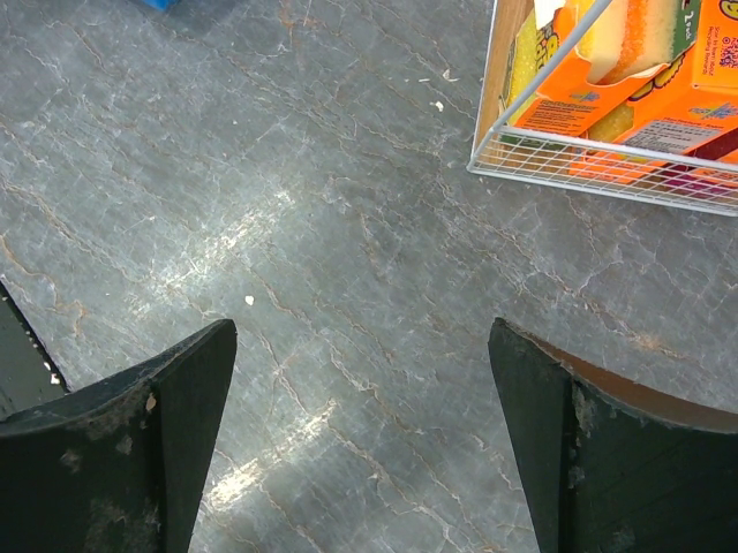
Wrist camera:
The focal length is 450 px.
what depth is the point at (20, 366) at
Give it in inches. 13.3 inches
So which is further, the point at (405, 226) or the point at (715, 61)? the point at (405, 226)
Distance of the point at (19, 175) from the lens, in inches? 13.7 inches
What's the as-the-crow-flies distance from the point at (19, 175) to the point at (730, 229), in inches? 21.2 inches
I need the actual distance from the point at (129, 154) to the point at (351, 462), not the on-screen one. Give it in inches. 11.3 inches
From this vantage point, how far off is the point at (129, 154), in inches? 13.6 inches
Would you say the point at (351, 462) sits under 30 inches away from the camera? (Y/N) Y
